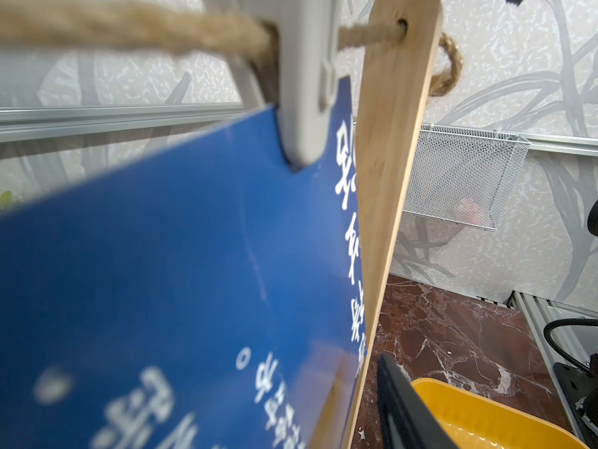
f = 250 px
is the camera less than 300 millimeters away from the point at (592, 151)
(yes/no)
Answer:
No.
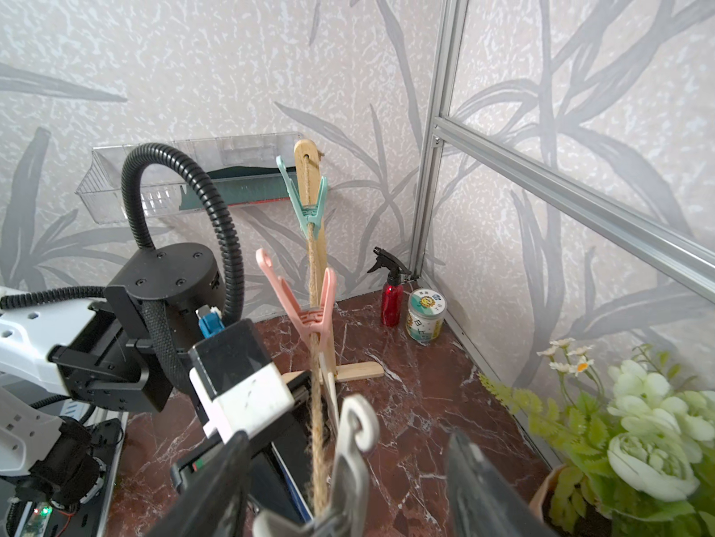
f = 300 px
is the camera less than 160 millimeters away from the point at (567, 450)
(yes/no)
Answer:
No.
